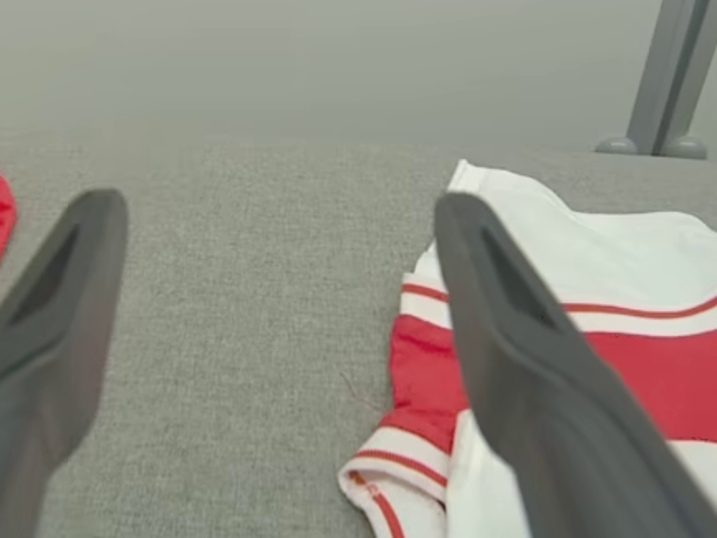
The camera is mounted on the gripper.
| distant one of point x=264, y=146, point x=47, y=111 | Point x=47, y=111. |
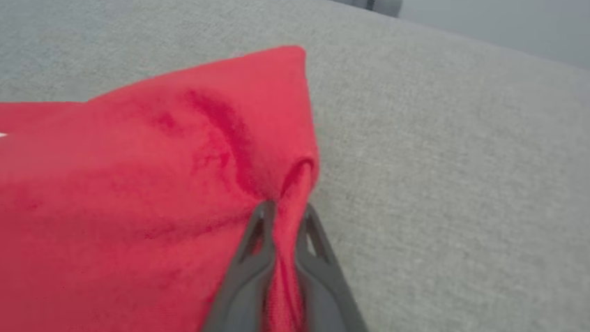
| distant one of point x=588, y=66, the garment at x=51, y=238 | Point x=588, y=66. |
